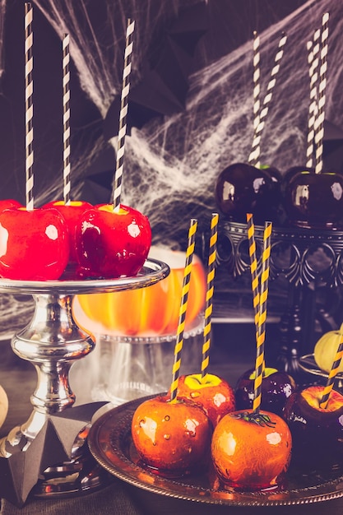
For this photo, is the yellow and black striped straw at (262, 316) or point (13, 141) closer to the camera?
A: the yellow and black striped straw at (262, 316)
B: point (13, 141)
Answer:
A: the yellow and black striped straw at (262, 316)
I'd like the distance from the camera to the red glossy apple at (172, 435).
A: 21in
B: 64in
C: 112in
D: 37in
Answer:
D: 37in
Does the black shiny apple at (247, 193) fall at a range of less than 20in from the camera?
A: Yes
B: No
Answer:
B: No
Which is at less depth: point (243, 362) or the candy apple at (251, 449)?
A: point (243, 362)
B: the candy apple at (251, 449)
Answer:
B: the candy apple at (251, 449)
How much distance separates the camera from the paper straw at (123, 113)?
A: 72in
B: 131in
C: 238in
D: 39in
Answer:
D: 39in
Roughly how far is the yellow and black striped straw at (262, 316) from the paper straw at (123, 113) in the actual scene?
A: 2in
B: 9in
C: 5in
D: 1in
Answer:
B: 9in
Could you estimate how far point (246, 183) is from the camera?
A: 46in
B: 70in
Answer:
A: 46in
